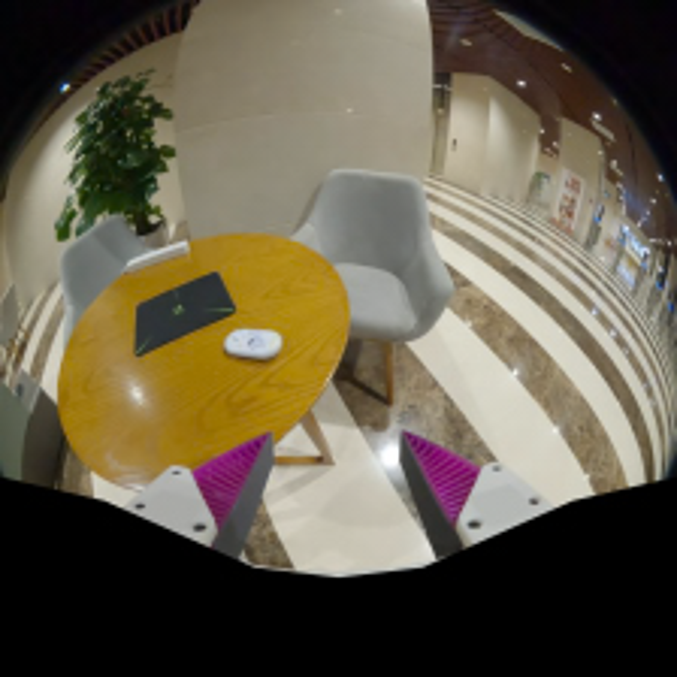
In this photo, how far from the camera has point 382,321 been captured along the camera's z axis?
1.01 metres

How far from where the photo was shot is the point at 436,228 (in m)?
3.20

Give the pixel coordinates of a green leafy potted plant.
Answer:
[119,152]

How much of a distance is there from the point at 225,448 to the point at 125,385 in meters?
0.27

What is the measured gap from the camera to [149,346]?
0.45m

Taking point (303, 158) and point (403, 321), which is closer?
point (403, 321)

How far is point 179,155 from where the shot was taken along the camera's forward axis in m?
0.79

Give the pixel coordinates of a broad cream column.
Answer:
(303,107)

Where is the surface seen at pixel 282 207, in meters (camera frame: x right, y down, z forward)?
(-0.293, -0.680, 1.239)

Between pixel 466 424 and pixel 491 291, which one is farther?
pixel 491 291

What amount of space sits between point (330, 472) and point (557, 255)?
4965mm

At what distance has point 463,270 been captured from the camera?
2458 mm

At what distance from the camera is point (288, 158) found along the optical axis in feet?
3.50

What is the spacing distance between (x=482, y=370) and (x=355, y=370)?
2.799ft

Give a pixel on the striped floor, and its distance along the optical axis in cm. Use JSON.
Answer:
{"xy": [515, 333], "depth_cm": 182.9}

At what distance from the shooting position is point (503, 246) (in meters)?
3.06

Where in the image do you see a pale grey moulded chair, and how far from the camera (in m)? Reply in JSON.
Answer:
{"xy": [382, 249], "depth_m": 1.251}

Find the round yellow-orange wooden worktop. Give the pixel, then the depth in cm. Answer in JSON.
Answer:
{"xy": [152, 394], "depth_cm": 37.6}

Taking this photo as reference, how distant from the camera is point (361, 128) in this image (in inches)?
42.58

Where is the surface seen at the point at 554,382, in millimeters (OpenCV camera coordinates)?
(1655, 343, 1490)

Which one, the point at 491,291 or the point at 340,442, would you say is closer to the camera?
the point at 340,442

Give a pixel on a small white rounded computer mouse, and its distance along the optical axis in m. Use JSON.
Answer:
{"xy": [252, 343], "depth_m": 0.444}

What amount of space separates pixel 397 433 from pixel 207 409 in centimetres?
112.7
